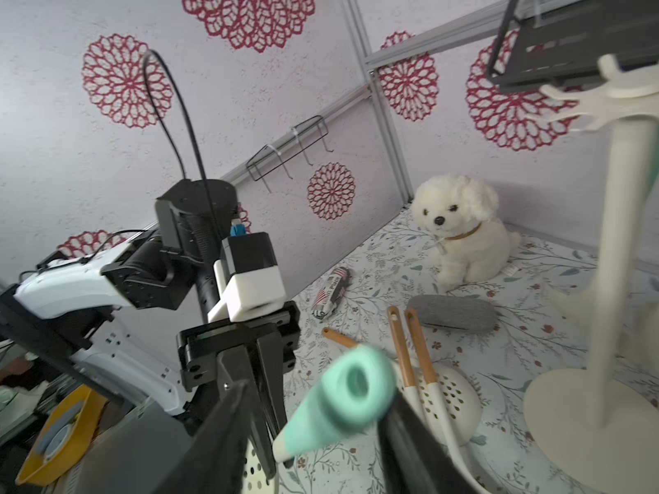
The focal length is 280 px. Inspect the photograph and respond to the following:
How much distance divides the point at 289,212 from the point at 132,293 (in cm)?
57.9

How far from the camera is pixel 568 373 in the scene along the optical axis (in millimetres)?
434

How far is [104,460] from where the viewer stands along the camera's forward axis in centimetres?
6.0

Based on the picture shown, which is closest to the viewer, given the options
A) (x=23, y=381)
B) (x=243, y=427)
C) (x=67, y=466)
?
(x=243, y=427)

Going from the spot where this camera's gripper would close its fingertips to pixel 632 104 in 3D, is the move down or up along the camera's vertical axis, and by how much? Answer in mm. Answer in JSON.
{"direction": "up", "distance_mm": 122}

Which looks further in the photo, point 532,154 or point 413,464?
point 532,154

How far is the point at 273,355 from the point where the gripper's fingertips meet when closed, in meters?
0.117

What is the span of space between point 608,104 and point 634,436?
0.407 metres

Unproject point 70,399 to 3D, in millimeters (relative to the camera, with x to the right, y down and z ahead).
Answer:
(-811, 443, 819)

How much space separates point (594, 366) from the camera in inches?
12.27

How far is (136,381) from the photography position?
43.4 cm

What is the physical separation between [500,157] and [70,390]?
1.525m

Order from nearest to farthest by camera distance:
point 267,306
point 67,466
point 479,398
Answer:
point 267,306 → point 479,398 → point 67,466

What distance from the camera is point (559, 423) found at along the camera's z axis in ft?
1.300

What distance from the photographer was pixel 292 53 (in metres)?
0.701

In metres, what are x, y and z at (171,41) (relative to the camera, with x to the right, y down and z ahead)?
(-0.349, -0.422, 0.580)

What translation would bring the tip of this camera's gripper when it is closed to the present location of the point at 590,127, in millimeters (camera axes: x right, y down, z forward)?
(156, -114, 73)

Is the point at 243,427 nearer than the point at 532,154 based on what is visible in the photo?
Yes

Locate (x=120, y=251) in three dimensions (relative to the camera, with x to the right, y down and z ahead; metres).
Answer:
(-0.246, 0.005, 0.309)

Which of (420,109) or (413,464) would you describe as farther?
(420,109)

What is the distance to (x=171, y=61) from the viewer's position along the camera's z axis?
23.26 inches

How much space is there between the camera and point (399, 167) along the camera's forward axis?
941mm

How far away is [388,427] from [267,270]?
121 millimetres

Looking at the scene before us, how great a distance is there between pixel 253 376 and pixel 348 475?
1.179 ft

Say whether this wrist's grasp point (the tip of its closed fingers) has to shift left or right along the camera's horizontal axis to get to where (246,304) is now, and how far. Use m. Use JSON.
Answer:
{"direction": "left", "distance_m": 0.047}

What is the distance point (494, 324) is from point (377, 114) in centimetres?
63.0

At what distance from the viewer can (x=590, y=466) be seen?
0.358 meters
